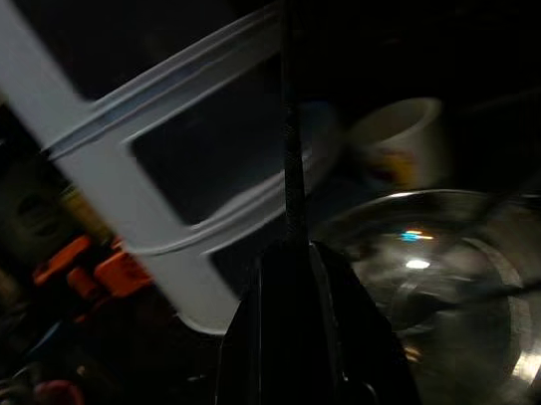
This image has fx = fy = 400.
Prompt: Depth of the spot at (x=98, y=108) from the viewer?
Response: Estimated at 0.254 m.

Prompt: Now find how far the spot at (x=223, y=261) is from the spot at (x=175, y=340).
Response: It's about 0.174 m.

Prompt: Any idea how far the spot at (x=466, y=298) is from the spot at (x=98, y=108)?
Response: Just about 0.262 m.

